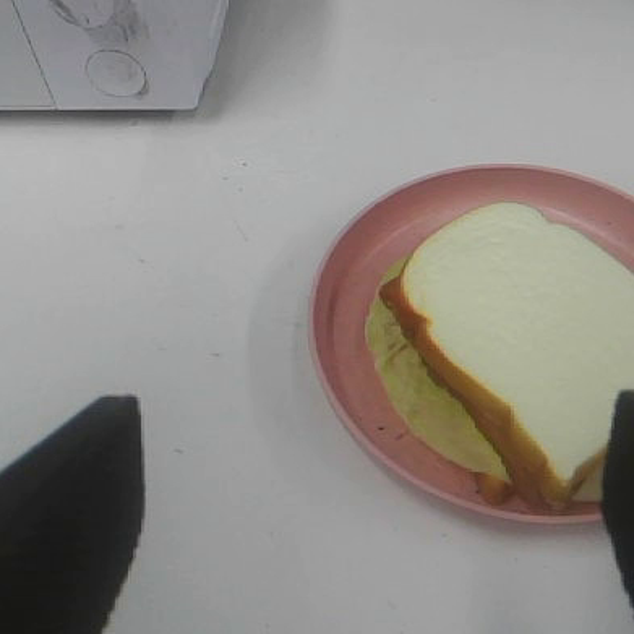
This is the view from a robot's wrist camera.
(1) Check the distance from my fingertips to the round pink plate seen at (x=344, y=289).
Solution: 307 mm
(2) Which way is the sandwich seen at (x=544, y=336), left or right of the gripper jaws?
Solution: right
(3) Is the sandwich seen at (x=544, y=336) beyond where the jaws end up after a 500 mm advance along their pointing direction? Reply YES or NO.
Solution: NO
